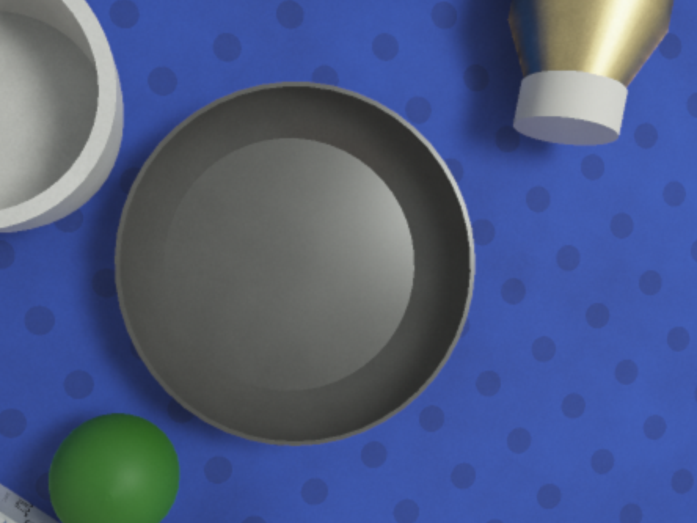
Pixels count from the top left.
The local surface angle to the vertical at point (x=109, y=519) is 70°.
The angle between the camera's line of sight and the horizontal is 78°.
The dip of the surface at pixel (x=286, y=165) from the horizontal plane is 0°.
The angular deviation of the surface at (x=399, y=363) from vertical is 40°.
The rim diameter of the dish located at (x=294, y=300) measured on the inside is 3.9 inches.
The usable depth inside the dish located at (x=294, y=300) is 0.8 inches.
